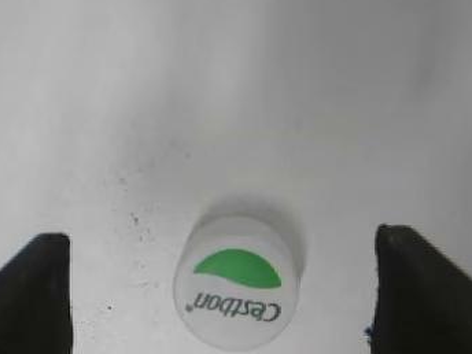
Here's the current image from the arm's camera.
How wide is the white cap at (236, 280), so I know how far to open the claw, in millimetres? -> 30 millimetres
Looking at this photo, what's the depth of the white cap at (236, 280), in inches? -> 6.4 inches
